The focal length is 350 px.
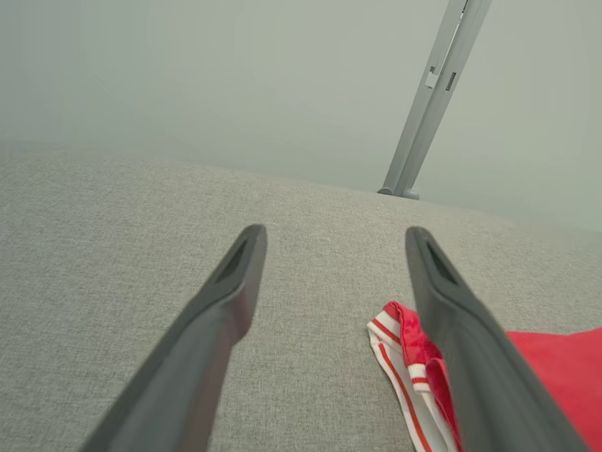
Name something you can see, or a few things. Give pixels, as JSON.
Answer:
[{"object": "garment", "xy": [593, 395]}]

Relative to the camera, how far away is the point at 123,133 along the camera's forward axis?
2.281 feet

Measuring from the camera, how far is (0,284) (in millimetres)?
234

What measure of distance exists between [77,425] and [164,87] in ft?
1.993

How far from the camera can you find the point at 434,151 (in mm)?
739

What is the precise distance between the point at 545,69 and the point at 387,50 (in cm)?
32.7

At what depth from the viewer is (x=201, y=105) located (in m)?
0.668

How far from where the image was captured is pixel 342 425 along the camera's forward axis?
0.653ft

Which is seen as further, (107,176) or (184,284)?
(107,176)

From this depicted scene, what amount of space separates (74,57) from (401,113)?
61.2cm

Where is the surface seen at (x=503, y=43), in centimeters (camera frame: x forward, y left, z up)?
(61.9, -38.2, 34.5)

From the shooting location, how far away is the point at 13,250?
0.851 feet

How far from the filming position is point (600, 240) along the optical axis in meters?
0.497

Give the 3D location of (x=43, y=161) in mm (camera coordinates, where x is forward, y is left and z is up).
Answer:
(374, 272, 69)

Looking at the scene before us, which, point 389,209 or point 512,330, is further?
point 389,209

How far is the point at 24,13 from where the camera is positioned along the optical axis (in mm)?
575

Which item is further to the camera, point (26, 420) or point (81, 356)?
point (81, 356)

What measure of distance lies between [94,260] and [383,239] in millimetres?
256
